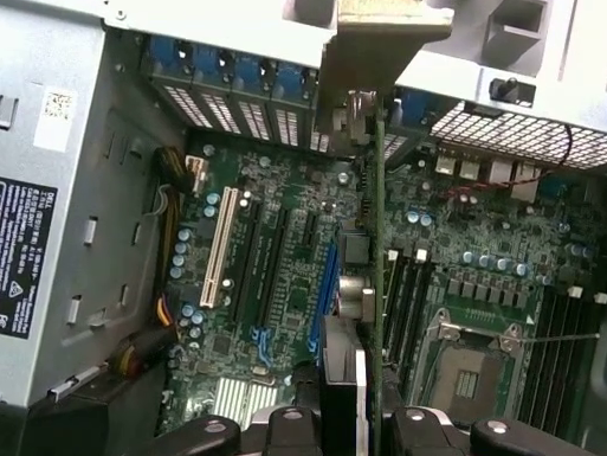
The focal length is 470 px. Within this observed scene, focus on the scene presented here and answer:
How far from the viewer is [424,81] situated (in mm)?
195

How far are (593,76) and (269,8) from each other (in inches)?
10.36

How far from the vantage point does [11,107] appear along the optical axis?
0.198m

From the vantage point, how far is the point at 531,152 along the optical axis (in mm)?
293

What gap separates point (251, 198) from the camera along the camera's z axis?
341 mm

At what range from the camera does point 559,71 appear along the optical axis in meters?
0.367

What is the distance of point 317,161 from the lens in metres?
0.344

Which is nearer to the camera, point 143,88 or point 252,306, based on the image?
point 143,88

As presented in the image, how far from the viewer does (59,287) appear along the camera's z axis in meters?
0.202

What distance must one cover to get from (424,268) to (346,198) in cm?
7.6

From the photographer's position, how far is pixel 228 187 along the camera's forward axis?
0.328 metres

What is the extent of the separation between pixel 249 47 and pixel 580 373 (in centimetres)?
32.4

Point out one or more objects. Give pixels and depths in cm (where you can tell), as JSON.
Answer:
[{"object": "gpu", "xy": [379, 310]}, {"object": "motherboard", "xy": [284, 299], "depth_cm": 33.8}]

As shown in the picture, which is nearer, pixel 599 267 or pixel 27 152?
pixel 27 152

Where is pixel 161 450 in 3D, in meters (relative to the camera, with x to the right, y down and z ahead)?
(-0.028, 0.044, 0.091)

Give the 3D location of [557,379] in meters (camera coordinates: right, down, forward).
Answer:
(0.187, 0.112, 0.331)

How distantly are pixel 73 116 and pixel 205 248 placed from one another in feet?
0.511

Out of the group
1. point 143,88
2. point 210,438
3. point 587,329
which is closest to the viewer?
point 210,438
